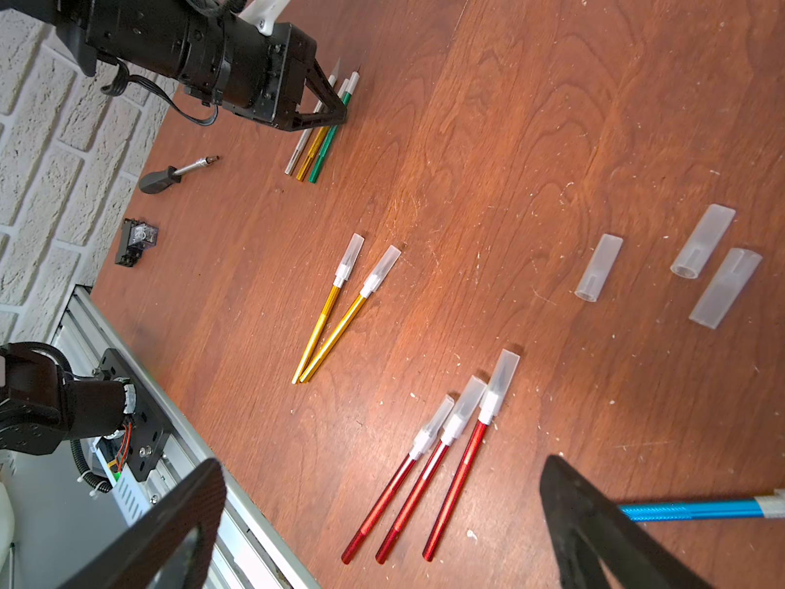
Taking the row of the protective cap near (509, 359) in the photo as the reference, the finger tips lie below it.
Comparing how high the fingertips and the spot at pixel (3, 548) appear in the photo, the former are higher.
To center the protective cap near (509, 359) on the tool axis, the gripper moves 0.081 metres right and 0.047 metres down.
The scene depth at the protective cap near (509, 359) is 0.217 metres.
